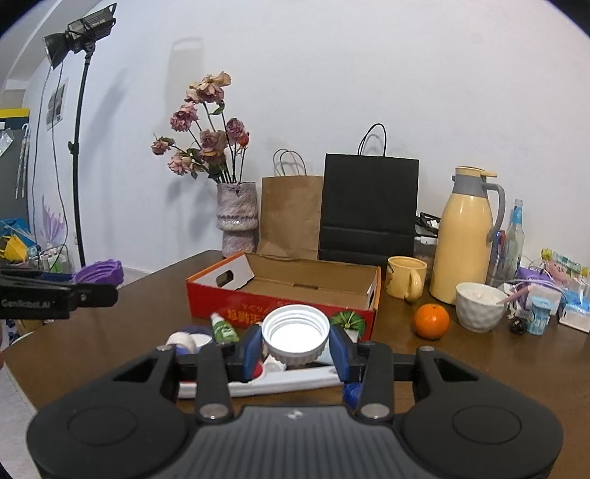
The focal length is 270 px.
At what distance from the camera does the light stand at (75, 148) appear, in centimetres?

69.1

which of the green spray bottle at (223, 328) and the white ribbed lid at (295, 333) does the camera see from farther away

green spray bottle

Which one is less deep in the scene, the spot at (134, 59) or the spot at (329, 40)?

spot at (329, 40)

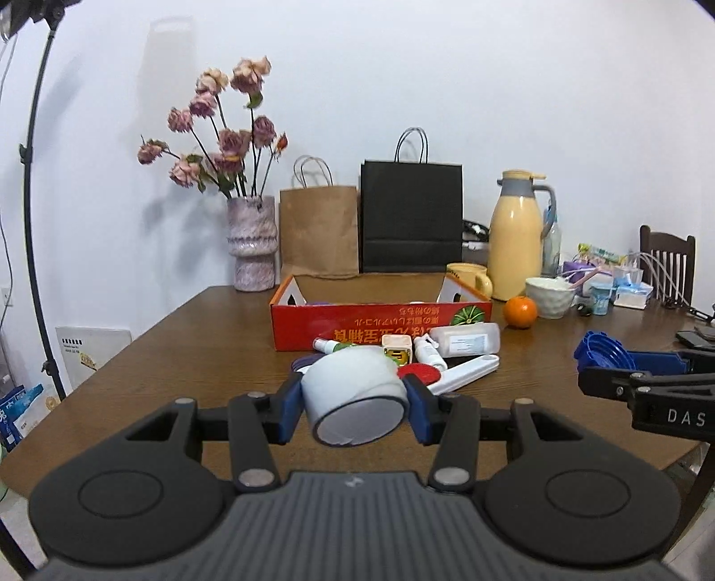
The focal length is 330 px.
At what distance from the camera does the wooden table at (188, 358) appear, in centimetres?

44.5

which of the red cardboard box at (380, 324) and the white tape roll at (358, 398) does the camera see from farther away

red cardboard box

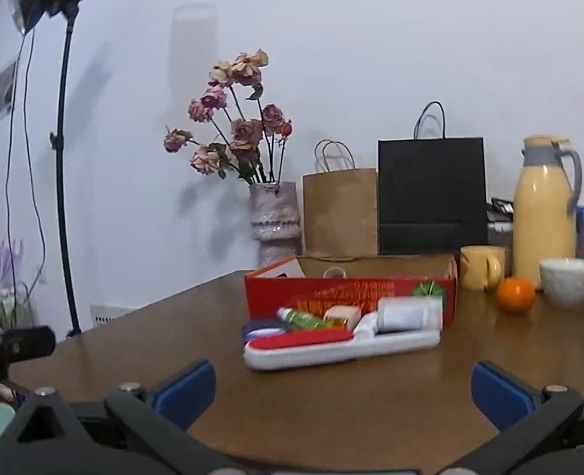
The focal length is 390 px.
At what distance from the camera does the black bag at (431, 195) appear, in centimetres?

86.3

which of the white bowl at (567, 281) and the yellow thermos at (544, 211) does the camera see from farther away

yellow thermos

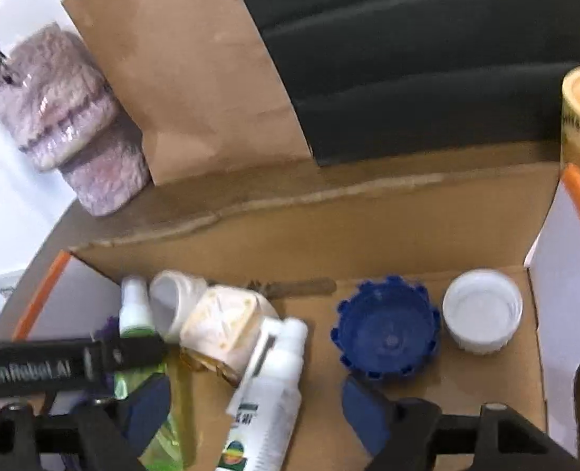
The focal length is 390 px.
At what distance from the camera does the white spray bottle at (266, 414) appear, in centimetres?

16.5

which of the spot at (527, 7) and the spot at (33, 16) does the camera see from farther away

spot at (33, 16)

